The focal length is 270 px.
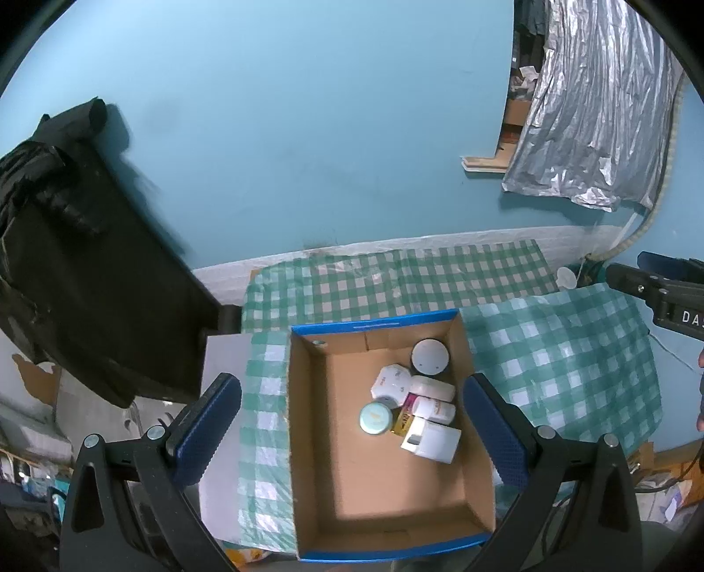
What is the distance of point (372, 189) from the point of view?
74.1cm

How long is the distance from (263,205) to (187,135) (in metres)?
0.323

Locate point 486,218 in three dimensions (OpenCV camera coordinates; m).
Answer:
(0.486, -0.277, 0.849)

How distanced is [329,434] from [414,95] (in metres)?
0.713

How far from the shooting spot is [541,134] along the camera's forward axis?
1.617ft

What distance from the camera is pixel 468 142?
59.9 cm

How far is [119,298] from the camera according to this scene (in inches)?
22.09

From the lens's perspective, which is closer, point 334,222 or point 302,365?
point 302,365

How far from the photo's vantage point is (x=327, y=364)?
0.431 metres

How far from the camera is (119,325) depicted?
551 millimetres

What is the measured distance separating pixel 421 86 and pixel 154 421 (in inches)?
71.43

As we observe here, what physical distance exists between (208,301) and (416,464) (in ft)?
3.512

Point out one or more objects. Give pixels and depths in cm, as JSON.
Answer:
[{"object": "cardboard box", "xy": [387, 489], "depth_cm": 31.6}, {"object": "white block", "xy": [434, 441], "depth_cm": 30.0}, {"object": "round teal tin", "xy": [375, 418], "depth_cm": 32.2}]

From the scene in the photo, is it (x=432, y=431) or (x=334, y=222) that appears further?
(x=334, y=222)

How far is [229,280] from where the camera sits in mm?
1058

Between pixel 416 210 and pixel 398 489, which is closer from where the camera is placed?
pixel 398 489

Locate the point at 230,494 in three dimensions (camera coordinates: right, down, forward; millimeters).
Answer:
(-196, 325, 320)

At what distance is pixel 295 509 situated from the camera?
230 millimetres
